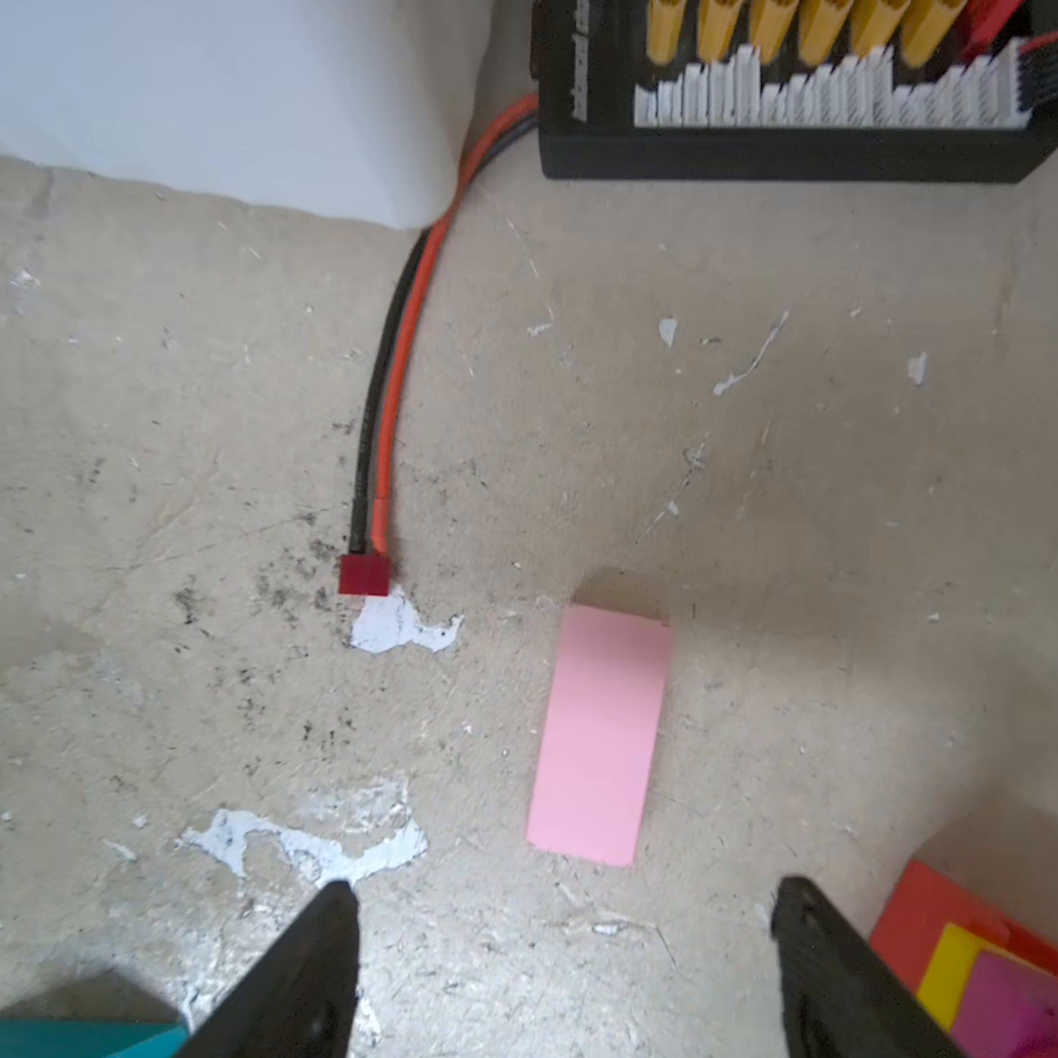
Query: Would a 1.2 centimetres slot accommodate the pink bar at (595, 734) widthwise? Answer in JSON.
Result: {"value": false}
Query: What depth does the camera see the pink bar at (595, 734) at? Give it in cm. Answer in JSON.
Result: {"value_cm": 16}
